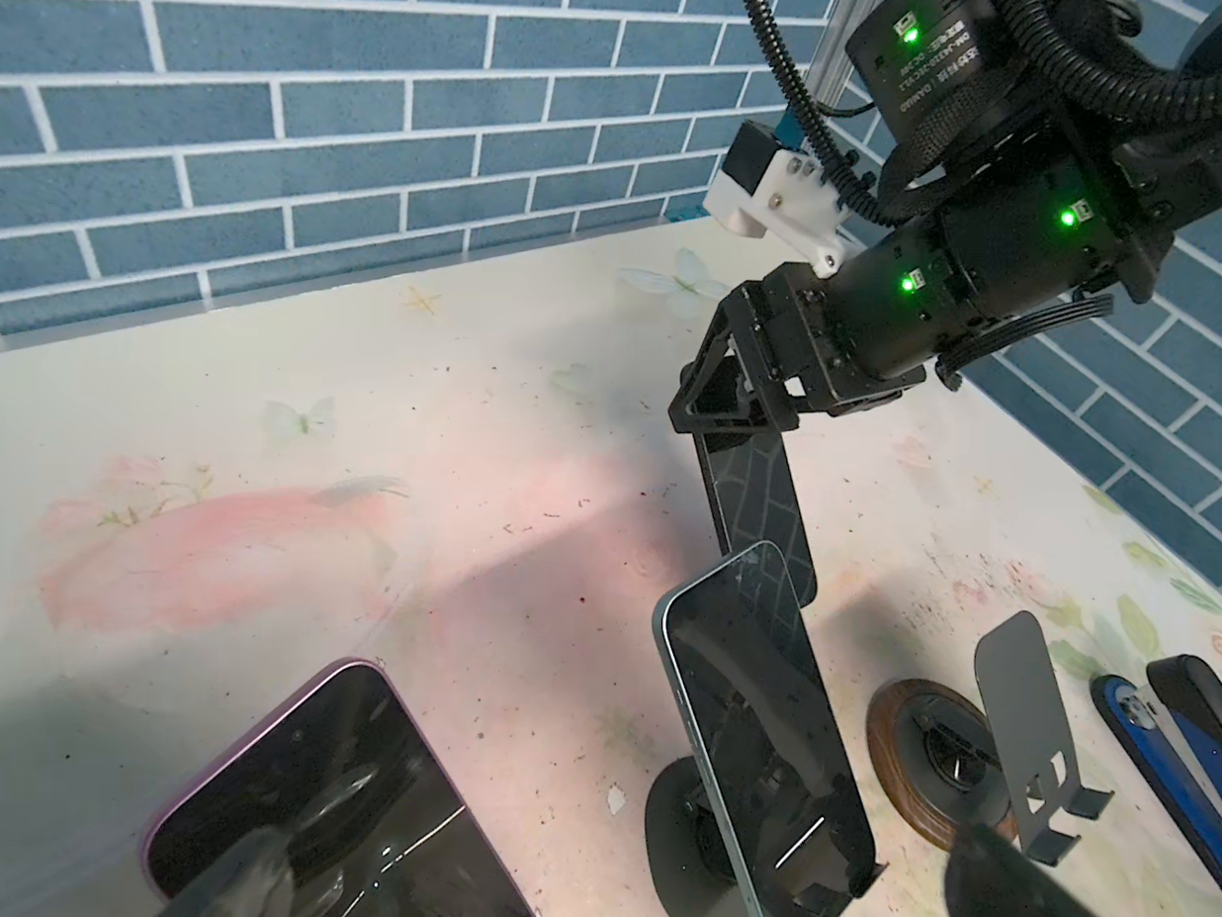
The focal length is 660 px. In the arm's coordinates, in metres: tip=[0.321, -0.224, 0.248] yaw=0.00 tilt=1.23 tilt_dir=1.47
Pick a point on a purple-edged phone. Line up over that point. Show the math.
Purple-edged phone: pixel (347, 828)
Spot straight below the gripper: below the picture
Error right in the picture ≈ -0.047 m
Error up in the picture ≈ 0.037 m
Picture right, in the arm's axes = (cos(yaw), sin(yaw)) = (cos(0.00), sin(0.00)) = (1.000, 0.000)
Picture up, in the arm's axes = (-sin(yaw), cos(yaw)) = (0.000, 1.000)
Move = error right * picture right + error up * picture up = -0.047 * (1.000, 0.000) + 0.037 * (0.000, 1.000) = (-0.047, 0.037) m
Goal = tip + move = (0.321, -0.224) + (-0.047, 0.037) = (0.274, -0.187) m
Distance to move = sqrt((-0.047)^2 + 0.037^2) = 0.060 m
Lined up to begin with (within 0.02 m)? 0.060 >= 0.02, so no
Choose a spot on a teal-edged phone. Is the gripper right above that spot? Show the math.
Teal-edged phone: pixel (767, 747)
Spot straight below the gripper: below the picture
Error right in the picture ≈ 0.103 m
Error up in the picture ≈ 0.079 m
Picture right, in the arm's axes = (cos(yaw), sin(yaw)) = (cos(0.00), sin(0.00)) = (1.000, 0.000)
Picture up, in the arm's axes = (-sin(yaw), cos(yaw)) = (0.000, 1.000)
Move = error right * picture right + error up * picture up = 0.103 * (1.000, 0.000) + 0.079 * (0.000, 1.000) = (0.103, 0.079) m
Goal = tip + move = (0.321, -0.224) + (0.103, 0.079) = (0.424, -0.145) m
Distance to move = sqrt(0.103^2 + 0.079^2) = 0.130 m
Lined up (within 0.02 m)? 0.130 >= 0.02, so no
